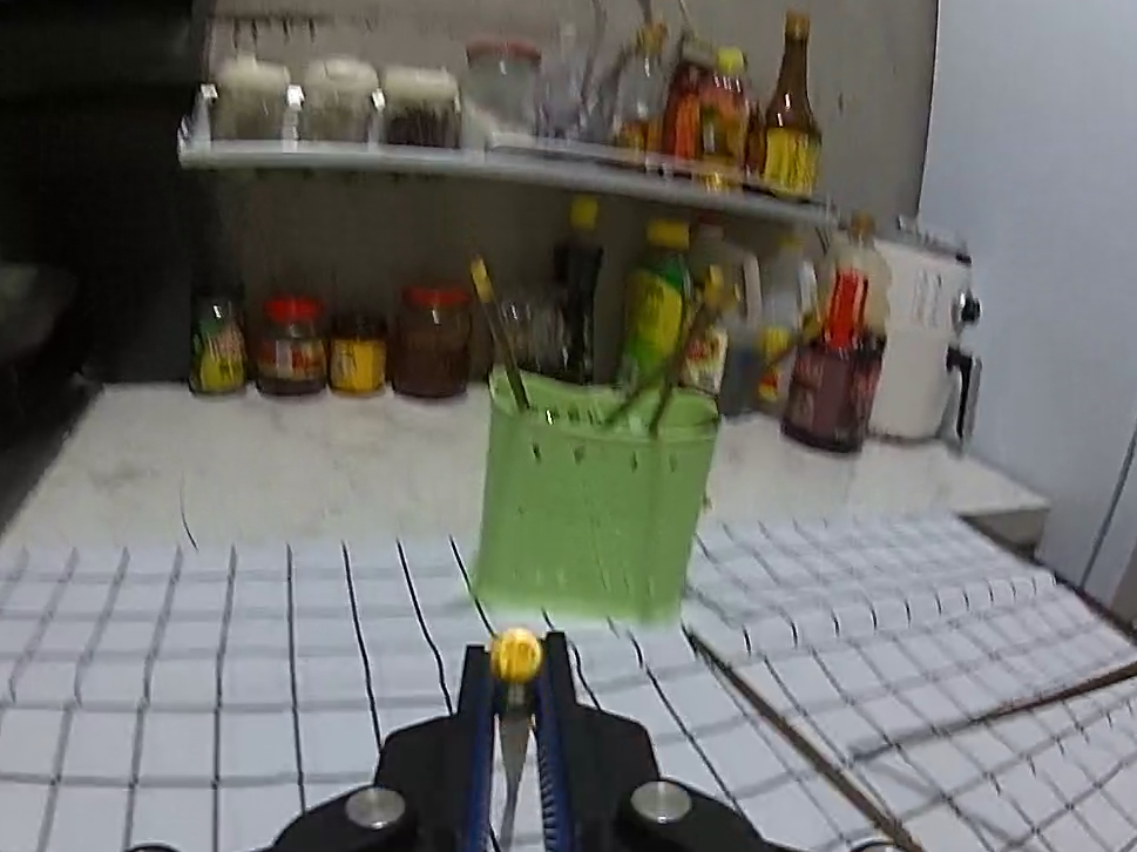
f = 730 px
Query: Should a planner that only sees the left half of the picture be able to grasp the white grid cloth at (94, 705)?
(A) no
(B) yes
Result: (B)
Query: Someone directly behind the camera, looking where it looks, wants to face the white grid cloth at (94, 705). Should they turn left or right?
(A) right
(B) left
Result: (B)
